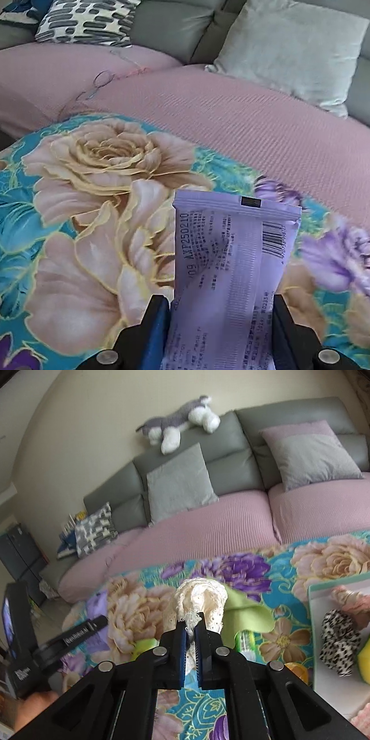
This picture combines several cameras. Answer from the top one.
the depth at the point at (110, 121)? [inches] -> 17.9 in.
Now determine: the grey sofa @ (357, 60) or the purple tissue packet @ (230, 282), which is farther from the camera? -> The grey sofa.
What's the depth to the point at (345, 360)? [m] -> 0.061 m.
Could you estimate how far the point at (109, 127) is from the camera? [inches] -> 17.1 in.
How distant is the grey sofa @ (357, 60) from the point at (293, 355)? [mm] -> 962 mm.
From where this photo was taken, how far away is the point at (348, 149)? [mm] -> 522 mm.
